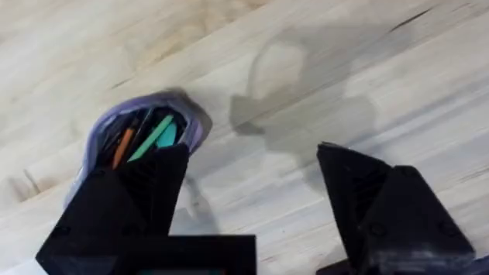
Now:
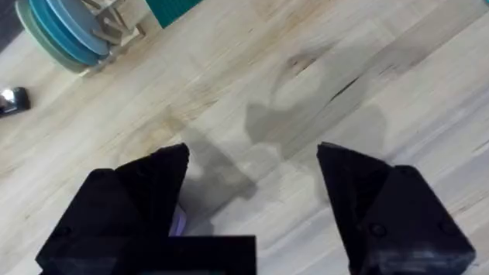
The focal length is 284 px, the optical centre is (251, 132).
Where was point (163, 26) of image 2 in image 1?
out of view
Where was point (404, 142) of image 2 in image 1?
[456, 92]
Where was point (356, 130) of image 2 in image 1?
[409, 69]
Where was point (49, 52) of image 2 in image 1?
out of view
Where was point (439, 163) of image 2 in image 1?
[484, 119]
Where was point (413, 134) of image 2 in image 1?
[467, 84]
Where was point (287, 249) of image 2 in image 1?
[305, 180]
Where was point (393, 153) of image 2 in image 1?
[441, 101]
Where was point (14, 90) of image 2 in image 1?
out of view
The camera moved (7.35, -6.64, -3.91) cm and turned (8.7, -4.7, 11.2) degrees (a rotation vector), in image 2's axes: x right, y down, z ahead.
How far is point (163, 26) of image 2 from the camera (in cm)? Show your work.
Match in image 1: out of view, so can't triangulate
Depth by eye ≈ 44.9 cm
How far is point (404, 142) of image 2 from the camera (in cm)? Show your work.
Match in image 1: (456, 92)
Lens distortion: small
Without the rotation = (456, 92) rotated by (-8.7, 4.7, -11.2) degrees = (480, 91)
Parallax in x = 480 − 404 = 76 px
Pixels from centre = 480 − 251 = 229 px
Depth = (focal length × move right − pixels from centre × move ahead) / parallax = (284 × 7.35 − 229 × (-3.91)) / 76 = (2087.4 − (-895.39)) / 76 = 2982.79 / 76 = 39.2 cm
